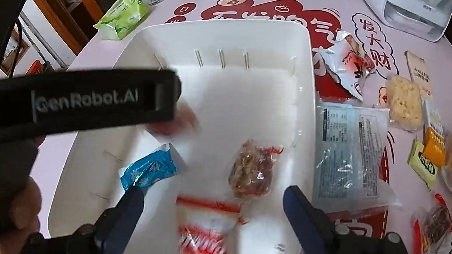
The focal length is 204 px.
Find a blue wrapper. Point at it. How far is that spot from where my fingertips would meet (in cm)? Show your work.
Where the fingertips would meet: pixel (215, 187), depth ≈ 12.9 cm
Blue wrapper: pixel (148, 169), depth ≈ 23.1 cm
Forward = object depth - fingertip depth = 23.1 - 12.9 = 10.2 cm
Right of the fingertips ≈ -7.9 cm
Down from the fingertips ≈ 0.9 cm
Straight-line distance = √(forward² + right² + down²) = √(10.2² + (-7.9)² + 0.9²) = 12.9 cm
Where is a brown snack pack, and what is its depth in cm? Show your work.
Location: (252, 168)
Opposite edges: (233, 164), (272, 177)
Size in pixels = √((272 - 233)² + (177 - 164)²) = 41 px
Physical size ≈ 4.3 cm
Depth = focal length · physical size / size in pixels = 204 · 4.3 / 41 = 21.4 cm
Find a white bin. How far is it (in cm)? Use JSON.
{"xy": [307, 60], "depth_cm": 18.9}
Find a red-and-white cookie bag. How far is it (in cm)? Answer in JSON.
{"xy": [208, 236], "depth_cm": 18.6}
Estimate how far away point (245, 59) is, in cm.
28.2
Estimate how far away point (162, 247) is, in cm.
20.4
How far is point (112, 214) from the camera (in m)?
0.082
